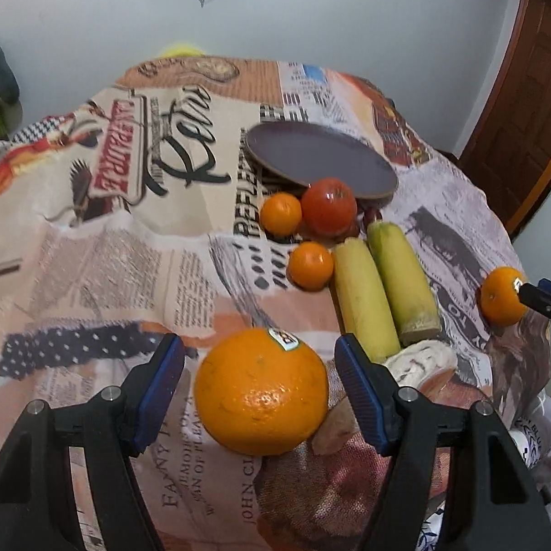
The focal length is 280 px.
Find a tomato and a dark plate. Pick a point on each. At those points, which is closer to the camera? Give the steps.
Tomato: at (327, 203), depth ≈ 21.7 cm
Dark plate: at (301, 152), depth ≈ 33.4 cm
Depths: 21.7 < 33.4
Closer: tomato
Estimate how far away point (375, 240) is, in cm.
23.0
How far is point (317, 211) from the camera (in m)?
0.222
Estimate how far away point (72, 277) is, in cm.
18.3
